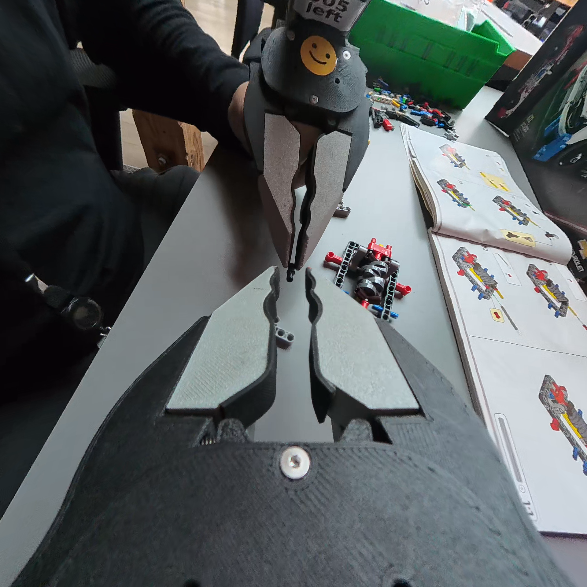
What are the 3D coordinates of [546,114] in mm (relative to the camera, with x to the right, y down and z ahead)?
(446, -315, 433)

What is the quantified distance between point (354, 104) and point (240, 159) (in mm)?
160

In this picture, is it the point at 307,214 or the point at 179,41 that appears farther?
the point at 179,41

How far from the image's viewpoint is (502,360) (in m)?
0.221

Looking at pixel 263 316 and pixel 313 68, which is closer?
pixel 263 316

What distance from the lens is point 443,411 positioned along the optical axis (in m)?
0.063

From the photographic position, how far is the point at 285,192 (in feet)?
0.549

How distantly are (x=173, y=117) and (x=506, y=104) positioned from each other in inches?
24.71

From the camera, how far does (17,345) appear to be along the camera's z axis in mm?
194

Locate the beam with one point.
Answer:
(283, 336)

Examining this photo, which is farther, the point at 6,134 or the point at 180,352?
the point at 6,134

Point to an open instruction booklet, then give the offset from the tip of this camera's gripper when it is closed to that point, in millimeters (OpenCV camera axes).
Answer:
(508, 286), offset (238, 6, 119)

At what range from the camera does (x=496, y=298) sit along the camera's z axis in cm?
25.8

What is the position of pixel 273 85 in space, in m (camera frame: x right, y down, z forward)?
(-0.013, -0.135, 0.160)

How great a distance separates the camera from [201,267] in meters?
0.209

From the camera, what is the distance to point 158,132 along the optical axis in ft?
3.107

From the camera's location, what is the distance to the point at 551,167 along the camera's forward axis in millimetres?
393

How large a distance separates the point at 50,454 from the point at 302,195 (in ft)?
0.940

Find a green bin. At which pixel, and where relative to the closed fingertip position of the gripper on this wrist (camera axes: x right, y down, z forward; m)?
[429,57], offset (0.256, -0.432, 0.312)

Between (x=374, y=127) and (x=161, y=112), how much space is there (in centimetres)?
31.8
